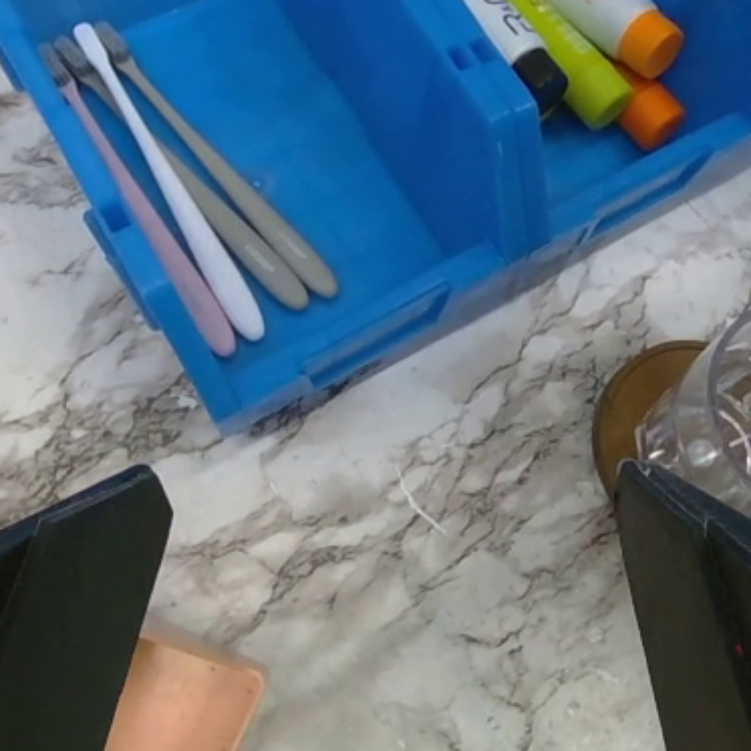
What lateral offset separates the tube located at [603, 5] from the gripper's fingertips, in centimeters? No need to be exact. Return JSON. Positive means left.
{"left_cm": -10}
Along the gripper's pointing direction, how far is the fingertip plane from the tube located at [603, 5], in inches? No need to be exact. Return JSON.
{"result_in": 12}
